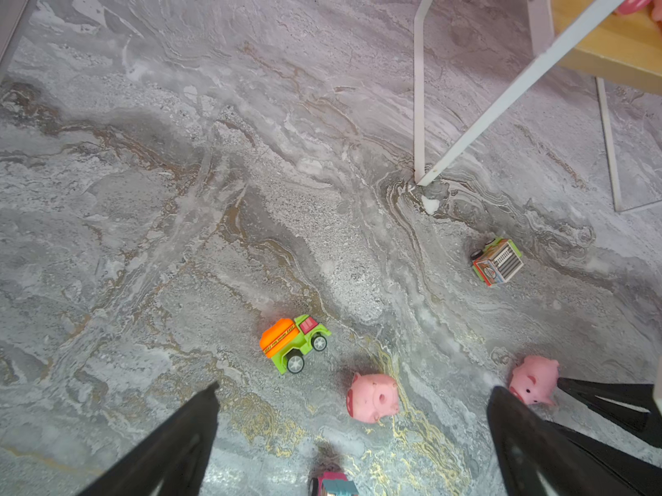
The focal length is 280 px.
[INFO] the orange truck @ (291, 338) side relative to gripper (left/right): left
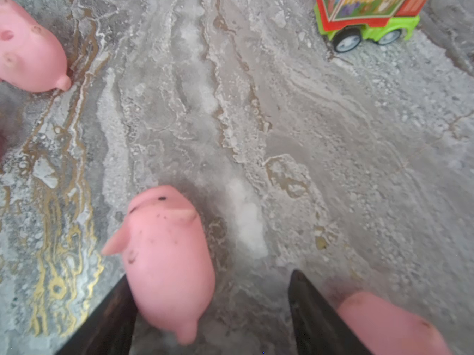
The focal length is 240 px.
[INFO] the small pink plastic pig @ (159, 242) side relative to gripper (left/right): left
